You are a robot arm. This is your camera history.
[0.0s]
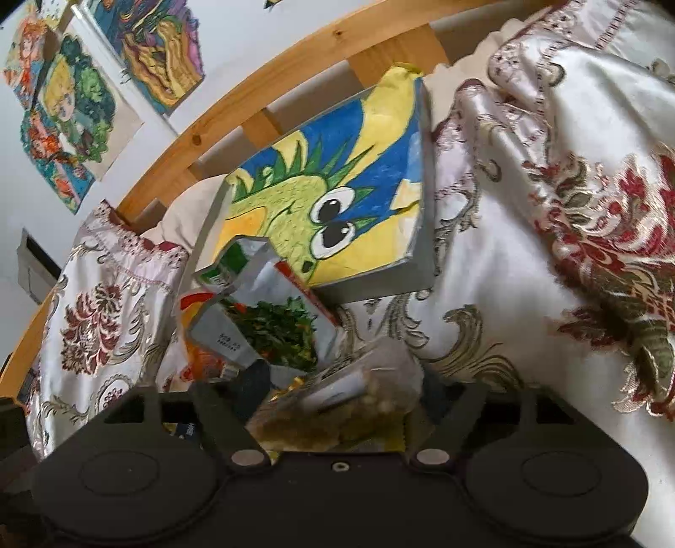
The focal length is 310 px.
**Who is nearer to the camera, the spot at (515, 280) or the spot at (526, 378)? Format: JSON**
{"result": "spot at (526, 378)"}

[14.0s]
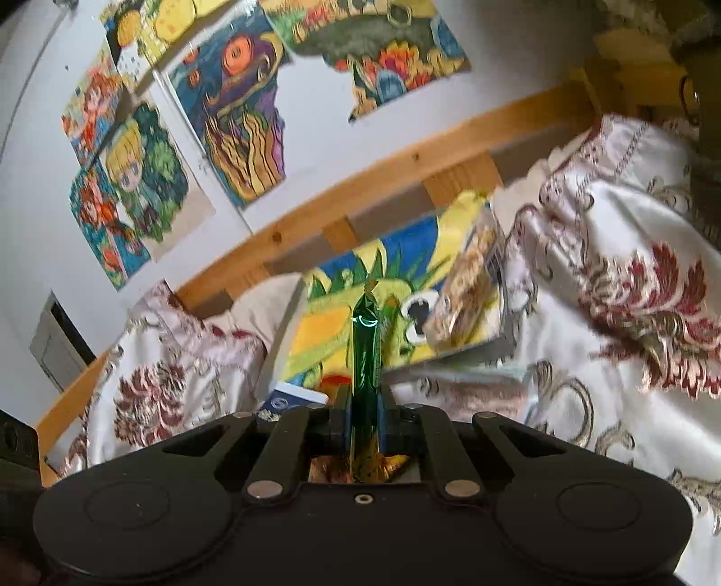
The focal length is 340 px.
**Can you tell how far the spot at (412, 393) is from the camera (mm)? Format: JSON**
{"result_mm": 328}

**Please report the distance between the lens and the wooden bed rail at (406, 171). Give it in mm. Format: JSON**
{"result_mm": 490}

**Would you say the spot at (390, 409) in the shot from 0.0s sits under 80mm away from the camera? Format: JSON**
{"result": false}

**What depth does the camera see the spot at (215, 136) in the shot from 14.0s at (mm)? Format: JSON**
{"result_mm": 568}

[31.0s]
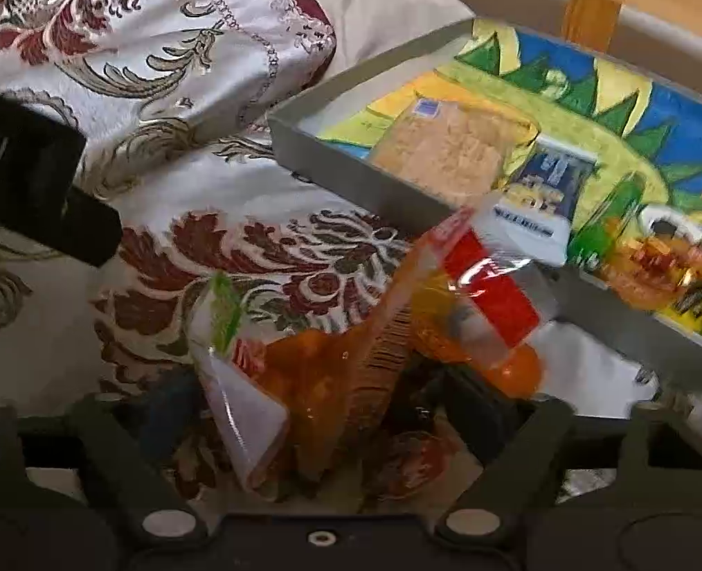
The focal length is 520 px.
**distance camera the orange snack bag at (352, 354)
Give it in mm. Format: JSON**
{"result_mm": 130}

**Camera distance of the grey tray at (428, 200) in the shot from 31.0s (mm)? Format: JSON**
{"result_mm": 247}

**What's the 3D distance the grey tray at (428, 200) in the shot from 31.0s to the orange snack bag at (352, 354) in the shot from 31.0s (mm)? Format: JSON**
{"result_mm": 136}

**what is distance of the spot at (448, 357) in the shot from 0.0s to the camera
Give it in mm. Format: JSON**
{"result_mm": 155}

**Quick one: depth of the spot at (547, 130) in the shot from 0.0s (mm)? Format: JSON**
{"result_mm": 156}

